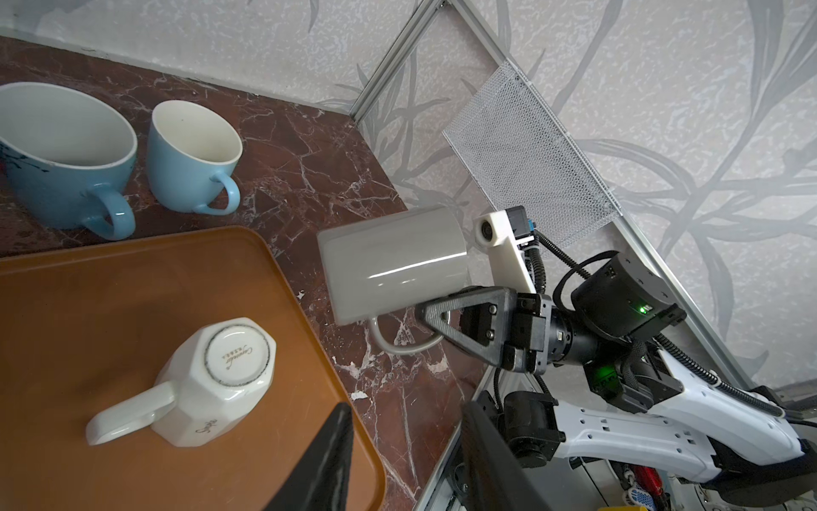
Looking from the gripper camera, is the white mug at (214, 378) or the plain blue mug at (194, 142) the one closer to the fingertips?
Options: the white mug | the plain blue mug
the white mug
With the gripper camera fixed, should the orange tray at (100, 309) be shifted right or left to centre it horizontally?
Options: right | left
right
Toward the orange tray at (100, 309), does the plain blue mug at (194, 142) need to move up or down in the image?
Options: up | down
down
